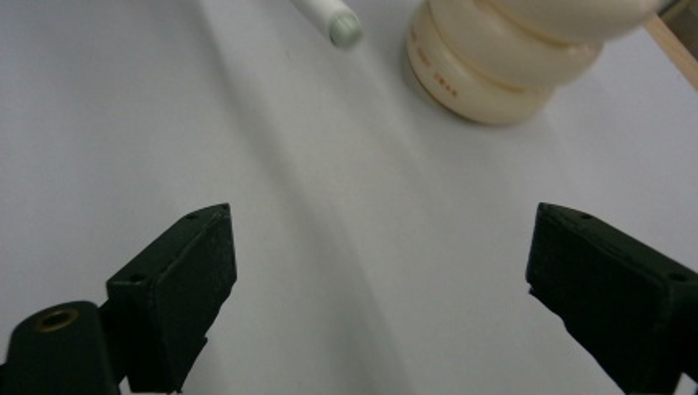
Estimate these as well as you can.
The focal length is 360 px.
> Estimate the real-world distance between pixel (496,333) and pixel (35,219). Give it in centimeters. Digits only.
20.8
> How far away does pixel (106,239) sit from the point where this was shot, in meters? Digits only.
0.145
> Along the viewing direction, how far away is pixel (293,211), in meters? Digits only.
0.171
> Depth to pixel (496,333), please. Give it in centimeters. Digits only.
17.4
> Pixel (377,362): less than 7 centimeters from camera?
no
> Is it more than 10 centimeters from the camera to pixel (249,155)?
yes
